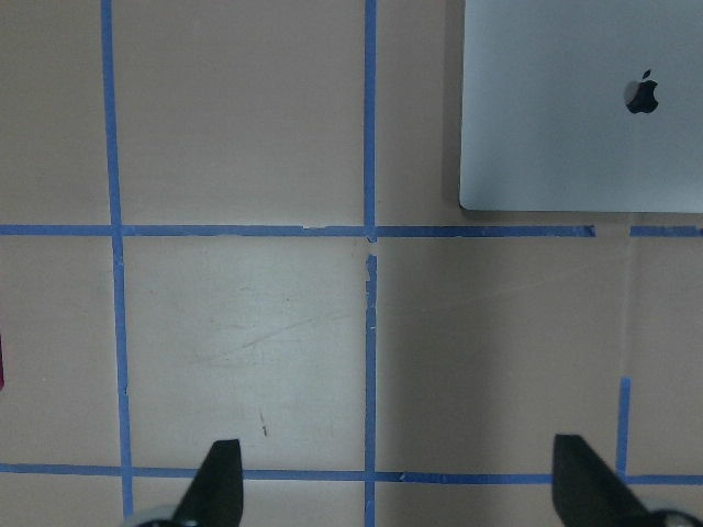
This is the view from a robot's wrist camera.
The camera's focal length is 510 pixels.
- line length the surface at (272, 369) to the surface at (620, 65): 0.419 m
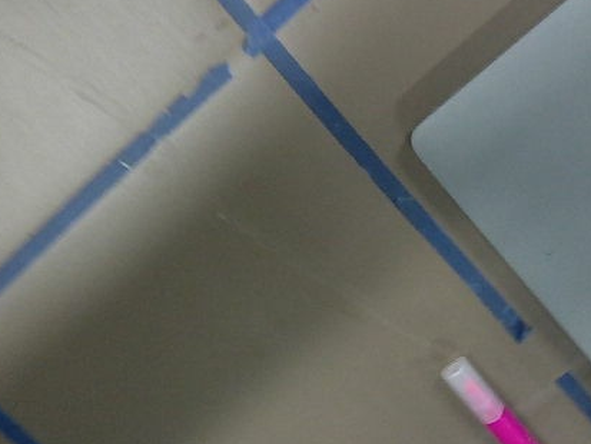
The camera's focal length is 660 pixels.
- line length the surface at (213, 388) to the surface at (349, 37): 0.196 m
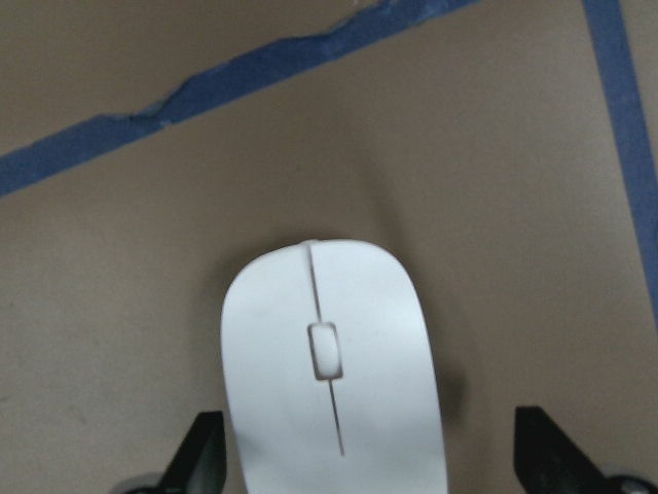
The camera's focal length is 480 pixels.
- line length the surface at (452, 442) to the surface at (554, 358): 0.044 m
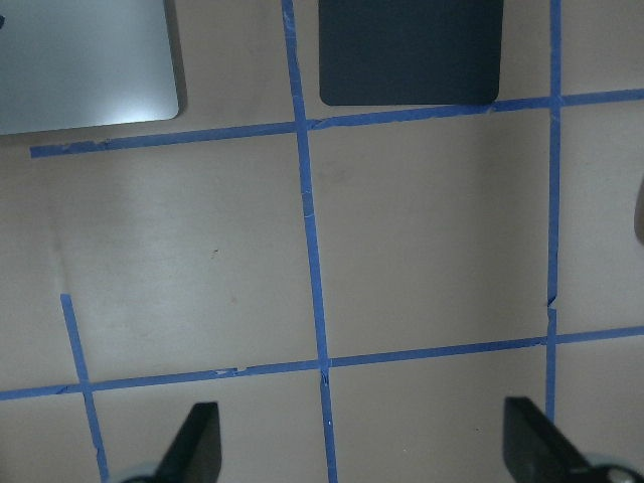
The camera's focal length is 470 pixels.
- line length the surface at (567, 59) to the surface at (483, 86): 0.080 m
